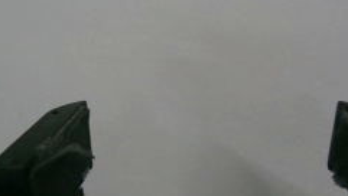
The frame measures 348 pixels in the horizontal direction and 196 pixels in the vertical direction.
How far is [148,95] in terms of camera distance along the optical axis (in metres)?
0.167

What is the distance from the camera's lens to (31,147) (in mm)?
71

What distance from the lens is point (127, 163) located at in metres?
0.148

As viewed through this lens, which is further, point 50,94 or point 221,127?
point 50,94

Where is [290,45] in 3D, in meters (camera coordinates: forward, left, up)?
(0.170, -0.064, 0.029)

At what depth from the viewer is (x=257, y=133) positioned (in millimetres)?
147

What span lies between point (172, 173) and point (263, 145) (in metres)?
0.044

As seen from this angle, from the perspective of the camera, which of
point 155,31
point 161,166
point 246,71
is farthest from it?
point 155,31

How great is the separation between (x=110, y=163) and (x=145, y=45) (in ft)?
0.240

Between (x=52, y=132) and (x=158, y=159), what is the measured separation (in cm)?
7.6

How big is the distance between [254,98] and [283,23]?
0.053 metres

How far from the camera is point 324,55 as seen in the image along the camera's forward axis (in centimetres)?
16.3

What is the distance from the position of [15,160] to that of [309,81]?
0.452 feet

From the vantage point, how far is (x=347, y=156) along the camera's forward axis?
0.085m

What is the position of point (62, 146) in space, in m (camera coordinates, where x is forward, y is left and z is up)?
(0.079, 0.028, -0.012)

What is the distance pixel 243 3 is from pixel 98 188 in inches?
5.27

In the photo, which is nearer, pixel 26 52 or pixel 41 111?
pixel 41 111

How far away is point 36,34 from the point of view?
8.03 inches

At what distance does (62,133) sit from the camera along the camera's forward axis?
80mm

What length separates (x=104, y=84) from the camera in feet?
0.574

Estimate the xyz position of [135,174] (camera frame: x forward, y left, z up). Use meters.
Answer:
(0.145, 0.018, -0.036)

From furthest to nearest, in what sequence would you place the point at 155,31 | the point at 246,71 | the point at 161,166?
the point at 155,31
the point at 246,71
the point at 161,166

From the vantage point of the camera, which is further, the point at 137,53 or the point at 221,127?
the point at 137,53
